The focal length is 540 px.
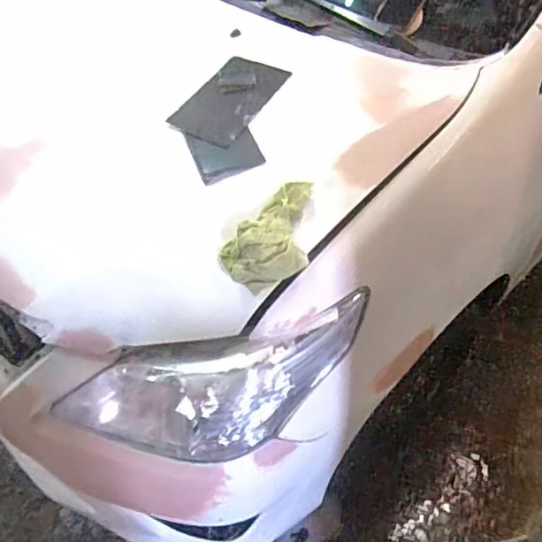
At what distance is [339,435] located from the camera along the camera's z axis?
3.464 ft

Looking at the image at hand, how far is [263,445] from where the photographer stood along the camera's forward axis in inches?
37.02

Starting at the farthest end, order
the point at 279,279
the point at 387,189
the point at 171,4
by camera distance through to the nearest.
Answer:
the point at 171,4, the point at 387,189, the point at 279,279

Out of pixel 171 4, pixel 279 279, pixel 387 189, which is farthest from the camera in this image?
pixel 171 4

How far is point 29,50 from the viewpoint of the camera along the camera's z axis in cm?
138.0

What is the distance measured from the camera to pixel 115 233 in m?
0.927

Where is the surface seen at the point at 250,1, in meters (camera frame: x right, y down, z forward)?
(-0.047, -0.629, 1.268)

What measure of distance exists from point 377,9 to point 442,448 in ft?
4.105

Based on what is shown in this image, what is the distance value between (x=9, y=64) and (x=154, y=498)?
3.435 feet

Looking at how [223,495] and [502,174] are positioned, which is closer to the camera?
[223,495]

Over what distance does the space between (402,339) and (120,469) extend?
1.996ft

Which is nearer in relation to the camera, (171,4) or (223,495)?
(223,495)

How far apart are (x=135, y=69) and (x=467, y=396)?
136.4 cm

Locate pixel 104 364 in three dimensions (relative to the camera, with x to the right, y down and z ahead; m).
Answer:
(-0.277, 0.157, 0.920)

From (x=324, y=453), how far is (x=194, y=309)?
433 millimetres

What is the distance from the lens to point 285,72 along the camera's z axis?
1.073 meters

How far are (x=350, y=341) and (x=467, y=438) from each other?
98.2cm

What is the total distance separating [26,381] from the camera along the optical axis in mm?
1001

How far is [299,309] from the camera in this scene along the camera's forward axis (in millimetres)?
866

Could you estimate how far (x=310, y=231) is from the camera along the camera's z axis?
866 mm

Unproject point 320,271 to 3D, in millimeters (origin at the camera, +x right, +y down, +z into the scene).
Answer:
(81, 0, 878)

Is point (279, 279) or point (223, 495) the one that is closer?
point (279, 279)

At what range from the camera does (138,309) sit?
880mm
